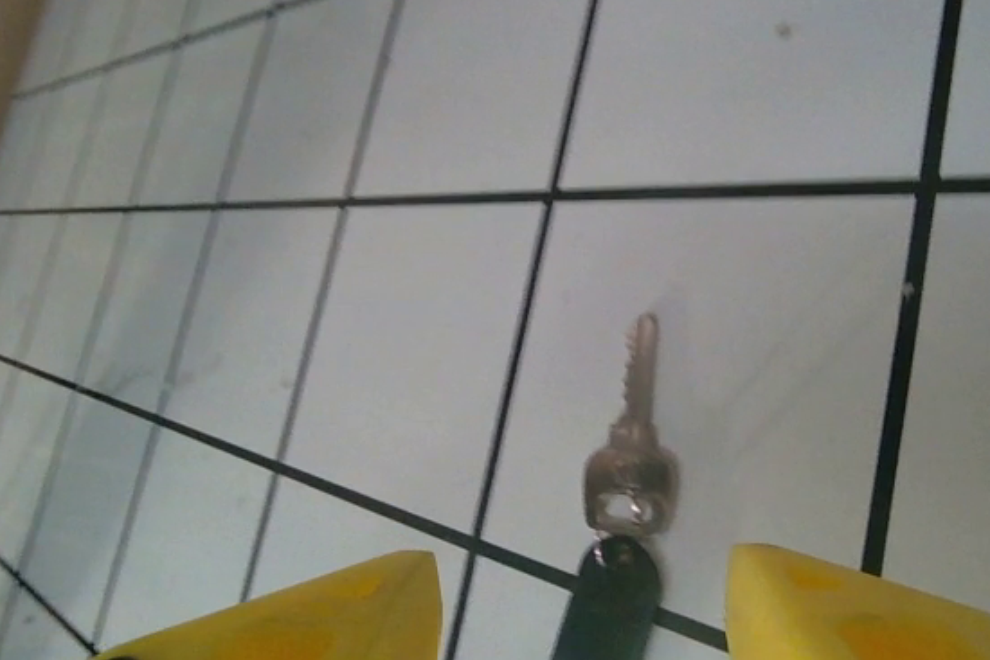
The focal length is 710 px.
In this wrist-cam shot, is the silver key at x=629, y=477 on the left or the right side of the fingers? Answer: To line up with the silver key at x=629, y=477, the gripper must shift right.
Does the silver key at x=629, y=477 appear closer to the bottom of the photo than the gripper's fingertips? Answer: No.
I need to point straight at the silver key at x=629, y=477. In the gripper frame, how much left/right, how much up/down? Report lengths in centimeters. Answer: The sideways and vertical offset from the gripper's axis to the silver key at x=629, y=477 is 1.3 centimetres to the right and 3.6 centimetres down.
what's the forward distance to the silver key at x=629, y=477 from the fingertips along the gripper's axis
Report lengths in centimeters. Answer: Measured along the approach axis, the fingertips are short of the silver key at x=629, y=477 by 6.7 centimetres.
